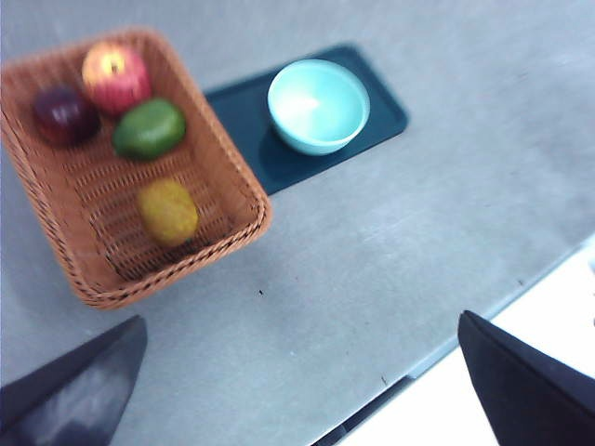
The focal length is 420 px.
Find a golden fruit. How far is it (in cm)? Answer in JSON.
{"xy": [168, 210], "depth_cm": 41.4}
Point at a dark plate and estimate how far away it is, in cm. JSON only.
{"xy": [243, 111], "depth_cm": 55.1}
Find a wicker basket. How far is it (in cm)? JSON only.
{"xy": [224, 186], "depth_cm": 46.3}
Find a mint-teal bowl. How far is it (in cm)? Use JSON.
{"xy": [318, 104], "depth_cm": 56.3}
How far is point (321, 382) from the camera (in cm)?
43.0
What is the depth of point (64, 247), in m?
0.377
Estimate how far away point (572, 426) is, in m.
0.077
